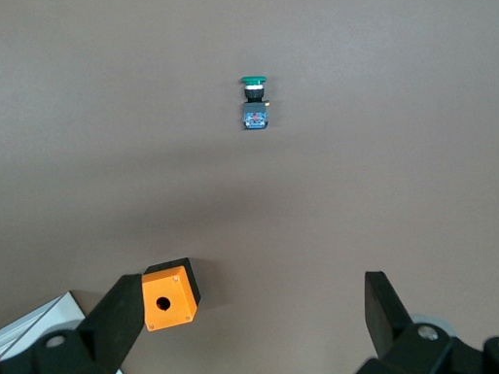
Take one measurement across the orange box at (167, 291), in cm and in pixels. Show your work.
True size: about 9.6 cm
Edge pixels: (161, 264), (176, 325)
Size in pixels = sqrt((176 - 161)^2 + (325 - 264)^2) = 63 px
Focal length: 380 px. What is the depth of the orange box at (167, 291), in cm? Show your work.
Depth = focal length * true size / size in pixels = 380 * 9.6 / 63 = 57.9 cm
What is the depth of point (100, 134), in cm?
59.5
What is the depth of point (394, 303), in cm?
12.2
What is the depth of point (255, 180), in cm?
60.3
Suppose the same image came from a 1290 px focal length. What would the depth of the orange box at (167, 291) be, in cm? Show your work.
Depth = focal length * true size / size in pixels = 1290 * 9.6 / 63 = 196.6 cm
